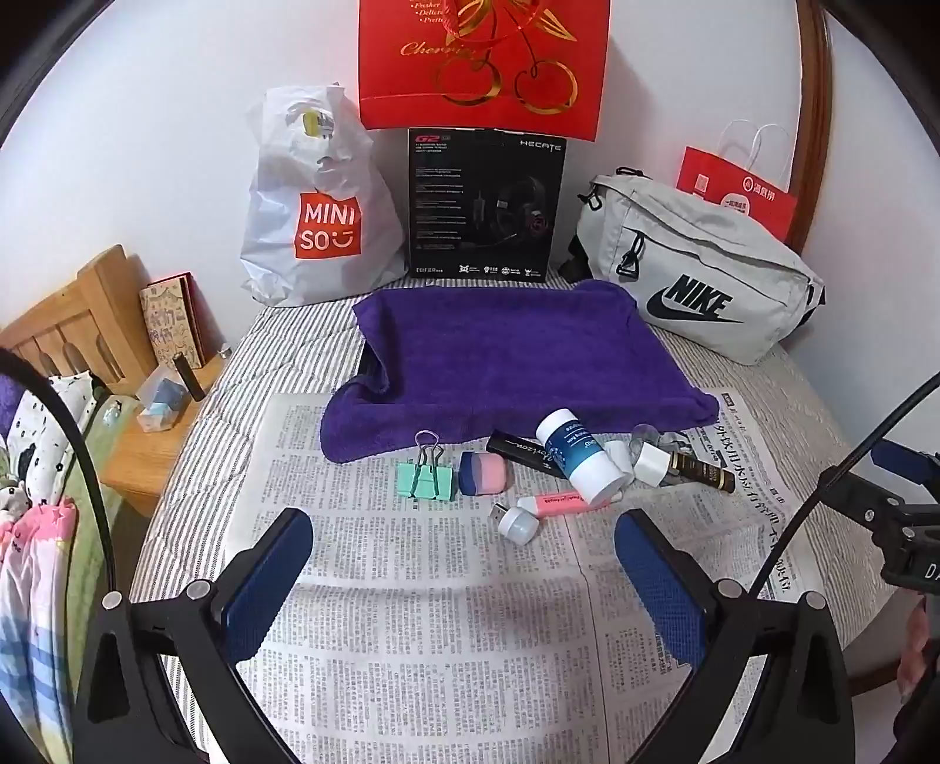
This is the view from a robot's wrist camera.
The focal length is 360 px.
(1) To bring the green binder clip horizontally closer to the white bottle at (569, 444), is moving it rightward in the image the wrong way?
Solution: No.
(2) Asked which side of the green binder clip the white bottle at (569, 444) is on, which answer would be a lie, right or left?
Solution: Left.
